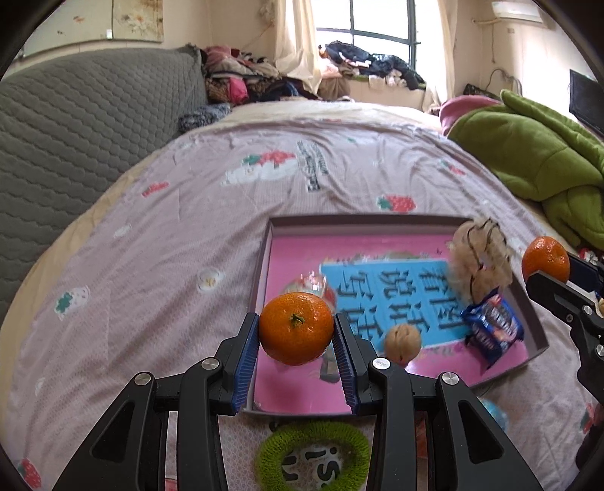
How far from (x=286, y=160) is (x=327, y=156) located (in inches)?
3.67

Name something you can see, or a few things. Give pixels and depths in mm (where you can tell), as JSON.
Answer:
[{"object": "pink shallow box", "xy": [377, 221], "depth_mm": 291}, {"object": "strawberry-print bedsheet", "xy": [170, 246], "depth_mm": 293}, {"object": "walnut", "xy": [402, 338], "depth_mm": 163}, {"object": "tangerine", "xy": [295, 328], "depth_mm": 102}, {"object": "green fuzzy hair ring", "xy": [313, 453]}]

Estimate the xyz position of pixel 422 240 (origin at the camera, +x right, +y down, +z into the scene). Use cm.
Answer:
(17.0, -2.6, 28.6)

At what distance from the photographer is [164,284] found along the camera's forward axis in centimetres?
24.2

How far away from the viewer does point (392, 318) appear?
20.7cm

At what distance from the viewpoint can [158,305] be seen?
0.718 ft

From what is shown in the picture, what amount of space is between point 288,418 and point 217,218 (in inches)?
11.34

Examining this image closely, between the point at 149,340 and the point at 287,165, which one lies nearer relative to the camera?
the point at 149,340

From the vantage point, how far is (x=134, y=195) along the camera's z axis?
41.6cm

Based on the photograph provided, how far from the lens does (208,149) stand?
0.56 m

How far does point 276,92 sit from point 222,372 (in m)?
1.92

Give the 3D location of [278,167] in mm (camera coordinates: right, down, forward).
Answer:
(-41, -186, 448)

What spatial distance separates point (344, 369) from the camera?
8.5cm

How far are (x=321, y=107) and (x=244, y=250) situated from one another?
1.16 m

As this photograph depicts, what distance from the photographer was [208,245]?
0.950ft

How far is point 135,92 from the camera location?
59.0 centimetres

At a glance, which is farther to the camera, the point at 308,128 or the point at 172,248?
the point at 308,128

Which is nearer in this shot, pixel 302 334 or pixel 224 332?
pixel 302 334
